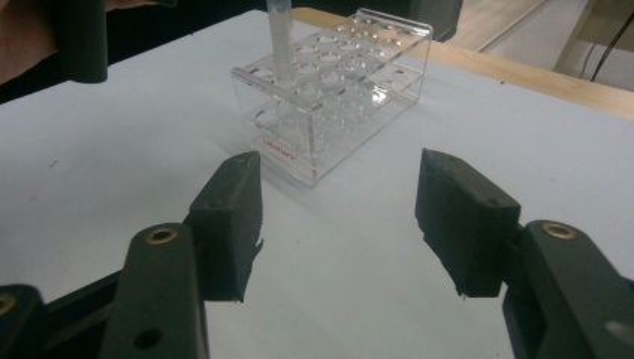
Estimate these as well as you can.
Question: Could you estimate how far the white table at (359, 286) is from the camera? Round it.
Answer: 19 cm

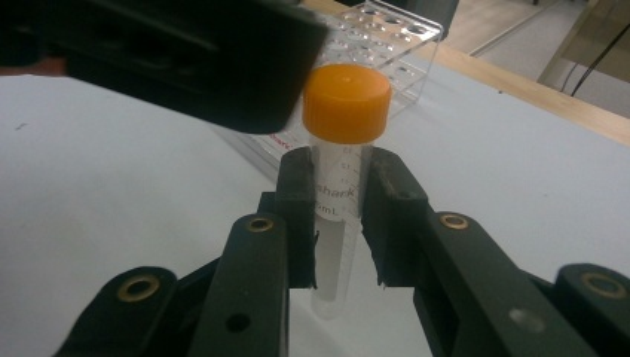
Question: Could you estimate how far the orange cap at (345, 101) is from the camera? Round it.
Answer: 7 cm

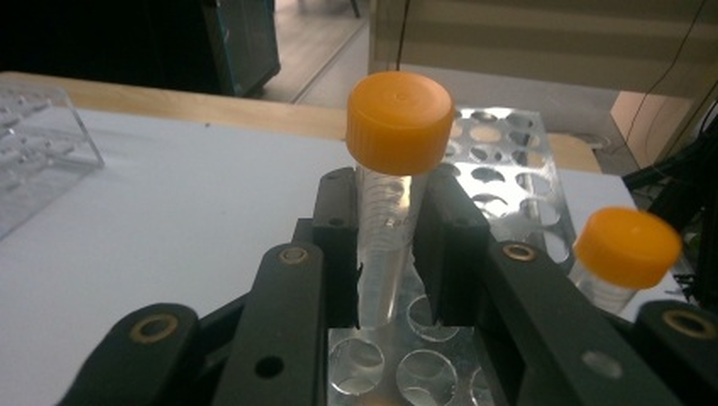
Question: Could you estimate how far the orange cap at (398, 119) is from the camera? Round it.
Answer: 6 cm

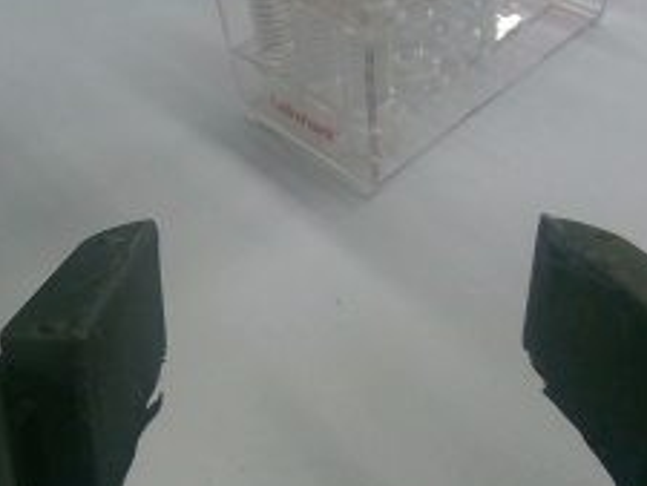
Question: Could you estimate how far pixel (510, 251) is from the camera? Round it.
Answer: 22 cm

